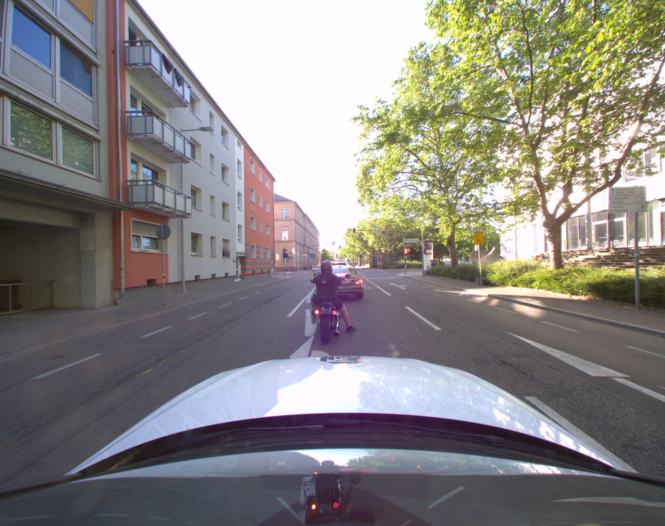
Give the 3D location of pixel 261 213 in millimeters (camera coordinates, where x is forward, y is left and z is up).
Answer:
(26892, 8180, 5168)

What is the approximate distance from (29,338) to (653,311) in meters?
15.6

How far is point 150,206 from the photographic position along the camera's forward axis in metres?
10.0

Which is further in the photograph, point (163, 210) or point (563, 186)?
point (563, 186)

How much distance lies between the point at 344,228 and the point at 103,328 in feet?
231

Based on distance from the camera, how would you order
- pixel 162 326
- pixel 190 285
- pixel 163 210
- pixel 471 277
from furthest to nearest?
pixel 471 277 → pixel 190 285 → pixel 163 210 → pixel 162 326

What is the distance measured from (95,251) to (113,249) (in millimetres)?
672

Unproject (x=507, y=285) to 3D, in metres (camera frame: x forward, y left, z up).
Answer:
(13.22, -9.02, -1.26)

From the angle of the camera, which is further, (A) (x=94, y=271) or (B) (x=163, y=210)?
(B) (x=163, y=210)

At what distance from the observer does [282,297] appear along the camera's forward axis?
39.5ft

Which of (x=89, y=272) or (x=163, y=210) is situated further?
(x=163, y=210)

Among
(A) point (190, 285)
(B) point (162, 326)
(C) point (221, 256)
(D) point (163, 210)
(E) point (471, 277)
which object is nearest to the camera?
(B) point (162, 326)

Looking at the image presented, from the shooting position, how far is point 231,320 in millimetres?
7172

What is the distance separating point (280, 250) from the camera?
48.7 meters

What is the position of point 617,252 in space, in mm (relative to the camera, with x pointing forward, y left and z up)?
(15299, -17210, 527)

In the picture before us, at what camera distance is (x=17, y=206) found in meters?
7.20

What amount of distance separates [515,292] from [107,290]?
54.6 feet

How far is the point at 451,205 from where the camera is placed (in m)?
17.5

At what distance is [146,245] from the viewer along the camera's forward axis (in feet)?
37.8

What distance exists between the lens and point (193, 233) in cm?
1488

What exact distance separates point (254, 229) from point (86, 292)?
16591 millimetres

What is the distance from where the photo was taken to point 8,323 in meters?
6.66

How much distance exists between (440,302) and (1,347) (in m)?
11.6
